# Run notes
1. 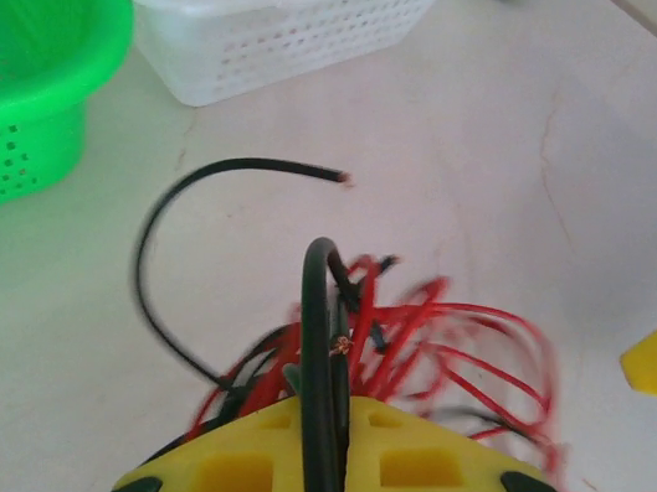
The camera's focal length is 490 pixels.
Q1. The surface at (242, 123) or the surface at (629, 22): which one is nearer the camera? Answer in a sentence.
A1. That would be the surface at (242, 123).

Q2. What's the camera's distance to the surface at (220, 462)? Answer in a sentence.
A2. It's roughly 70 mm from the lens.

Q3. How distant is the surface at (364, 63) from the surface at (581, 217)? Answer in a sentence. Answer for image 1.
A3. I'd say 196 mm.

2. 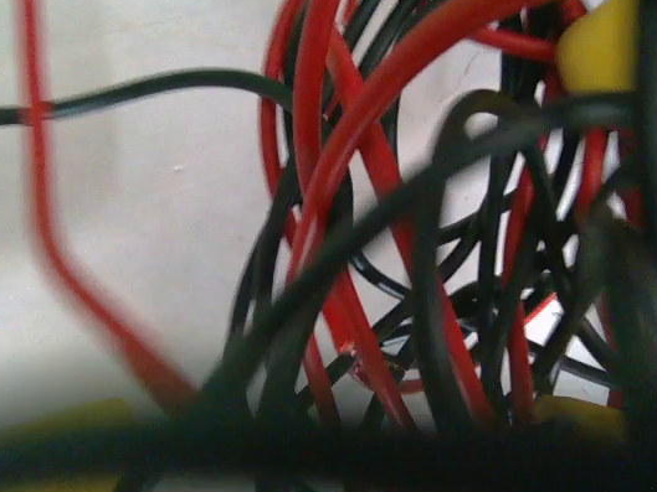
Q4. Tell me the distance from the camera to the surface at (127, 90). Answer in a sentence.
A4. The surface at (127, 90) sits about 126 mm away.

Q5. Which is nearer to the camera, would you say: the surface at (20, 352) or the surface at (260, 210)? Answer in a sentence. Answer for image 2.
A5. I'd say the surface at (20, 352).

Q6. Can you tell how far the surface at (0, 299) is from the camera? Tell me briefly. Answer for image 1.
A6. Depth: 226 mm.

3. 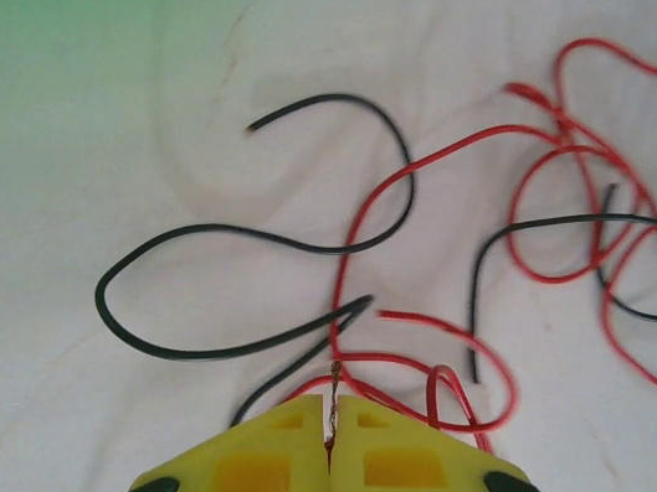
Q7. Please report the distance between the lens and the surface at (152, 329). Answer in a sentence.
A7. Its depth is about 193 mm.

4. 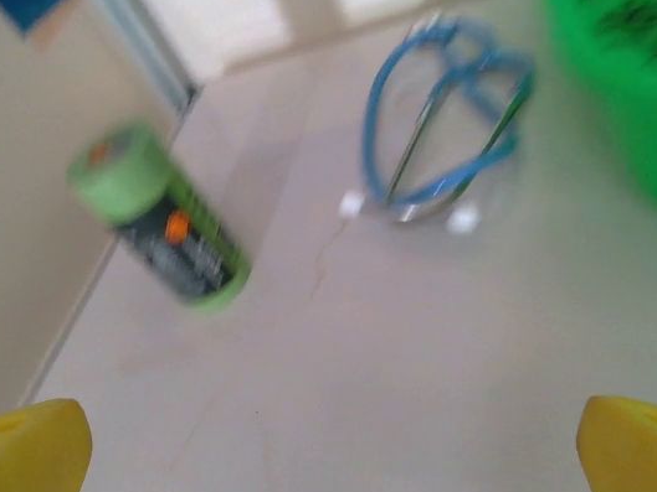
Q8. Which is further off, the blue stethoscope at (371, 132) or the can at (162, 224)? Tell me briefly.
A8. Looks like the blue stethoscope.

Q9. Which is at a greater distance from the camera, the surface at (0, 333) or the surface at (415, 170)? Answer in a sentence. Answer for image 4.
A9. The surface at (0, 333) is the farther one.

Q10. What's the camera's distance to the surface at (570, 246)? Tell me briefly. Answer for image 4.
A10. Maybe 233 mm.

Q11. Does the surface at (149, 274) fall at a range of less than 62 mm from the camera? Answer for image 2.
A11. No.

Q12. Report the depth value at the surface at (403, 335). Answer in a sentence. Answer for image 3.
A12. That's 216 mm.

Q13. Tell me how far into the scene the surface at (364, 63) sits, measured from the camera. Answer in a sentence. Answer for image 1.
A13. I'd say 373 mm.

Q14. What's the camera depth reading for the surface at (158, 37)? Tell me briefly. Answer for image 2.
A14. Around 135 mm.

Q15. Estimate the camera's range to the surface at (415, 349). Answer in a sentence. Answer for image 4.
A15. It's about 227 mm away.

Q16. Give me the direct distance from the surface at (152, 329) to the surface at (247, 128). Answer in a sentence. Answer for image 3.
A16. My estimate is 92 mm.

